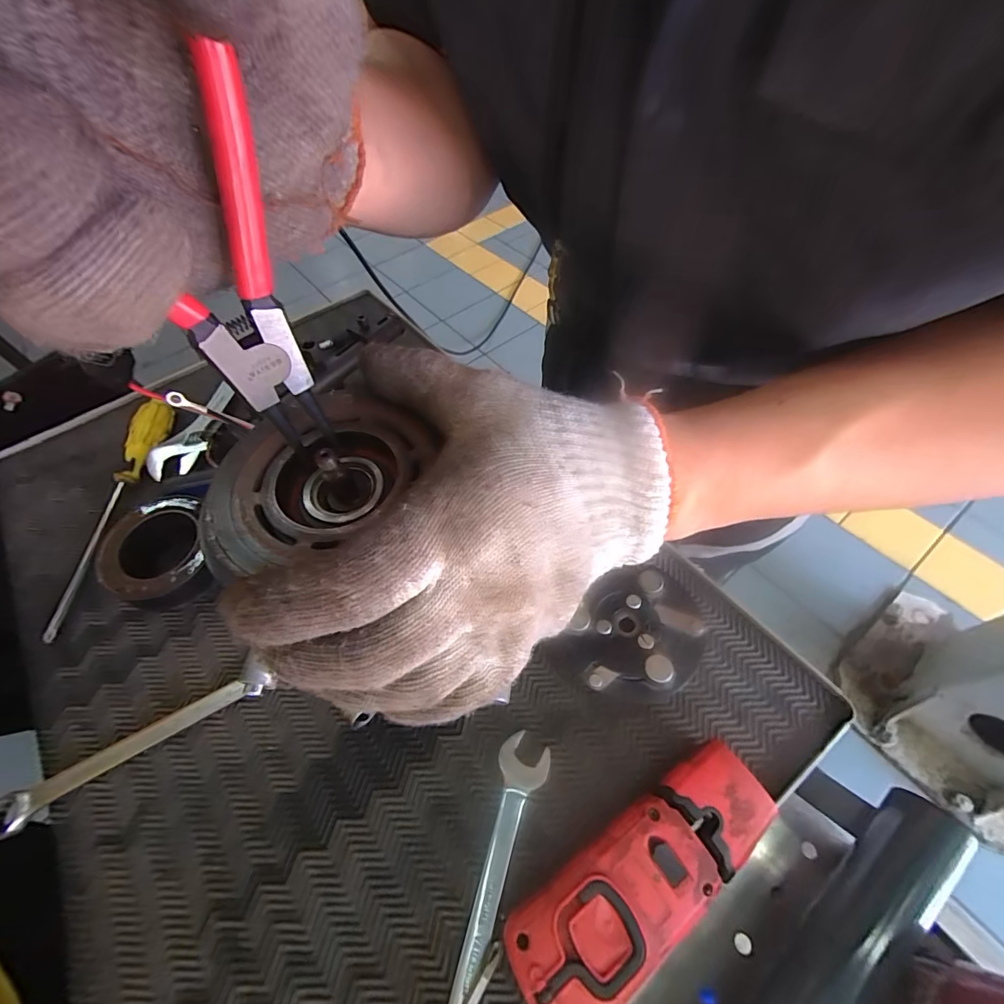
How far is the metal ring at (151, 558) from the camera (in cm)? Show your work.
Opposite edges: (93, 565), (207, 565)
Real size across the line of sight: about 9.6 cm
Size in pixels = 207 - 93 = 114 px
Focal length: about 440 px
Distance from the camera = focal length * real size / size in pixels = 440 * 9.6 / 114 = 37.1 cm
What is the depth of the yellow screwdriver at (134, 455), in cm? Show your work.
Opposite edges: (170, 406), (41, 637)
Real size across the line of sight: about 24.5 cm
Size in pixels = sqrt((170 - 41)^2 + (637 - 406)^2) = 265 px
Distance from the camera = focal length * real size / size in pixels = 440 * 24.5 / 265 = 40.7 cm
